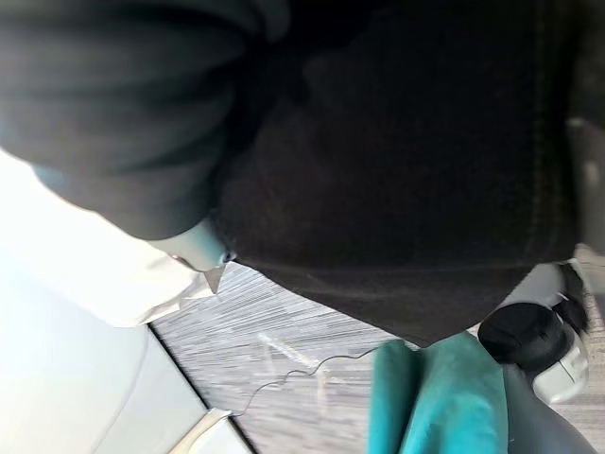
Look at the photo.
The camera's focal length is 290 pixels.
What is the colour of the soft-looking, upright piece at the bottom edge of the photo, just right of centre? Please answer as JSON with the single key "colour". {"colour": "teal"}
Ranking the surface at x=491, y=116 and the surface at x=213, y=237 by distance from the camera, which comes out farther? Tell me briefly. The surface at x=213, y=237 lies farther out.
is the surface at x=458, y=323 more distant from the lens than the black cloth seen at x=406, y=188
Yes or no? Yes.
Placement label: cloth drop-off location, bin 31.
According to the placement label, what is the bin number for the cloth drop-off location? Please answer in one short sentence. The bin number is 31.
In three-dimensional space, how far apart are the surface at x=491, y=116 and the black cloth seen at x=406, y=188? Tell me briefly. ~27 mm
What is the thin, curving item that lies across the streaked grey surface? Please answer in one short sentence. It is a thin cord or wire.
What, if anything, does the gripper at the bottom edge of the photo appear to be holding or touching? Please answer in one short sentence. The gripper appears to be touching the lower edge of a black cloth.
